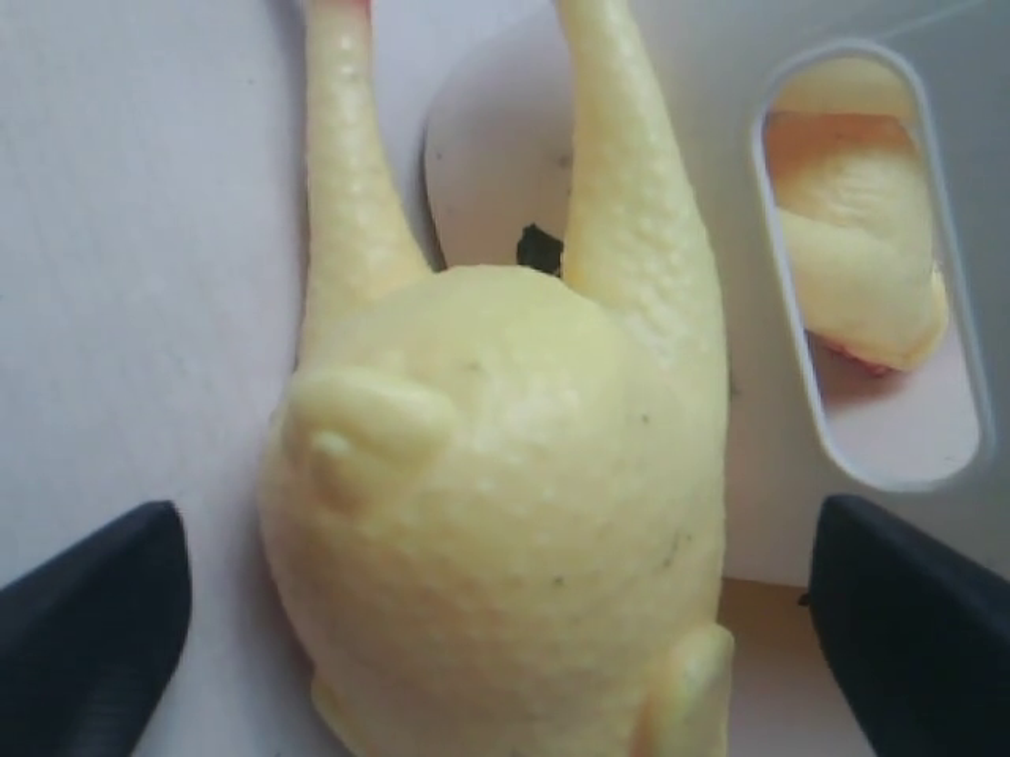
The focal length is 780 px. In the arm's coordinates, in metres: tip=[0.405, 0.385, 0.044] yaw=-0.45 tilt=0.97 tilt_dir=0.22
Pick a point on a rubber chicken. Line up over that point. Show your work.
Rubber chicken: pixel (493, 480)
Where the gripper would land: (498, 552)
Offset right in the picture ≈ -0.012 m
Offset up in the picture ≈ 0.011 m
Picture right, in the arm's axes = (cos(yaw), sin(yaw)) = (cos(-0.45), sin(-0.45)) = (0.900, -0.435)
Picture up, in the arm's axes = (-sin(yaw), cos(yaw)) = (0.435, 0.900)
Move = offset right × picture right + offset up × picture up = -0.012 × (0.900, -0.435) + 0.011 × (0.435, 0.900) = (-0.006, 0.015) m
Goal = tip + move = (0.405, 0.385) + (-0.006, 0.015) = (0.399, 0.400) m
Distance to move = √((-0.006)² + 0.015²) = 0.016 m
Already lined up (within 0.02 m)? 0.016 < 0.02, so yes
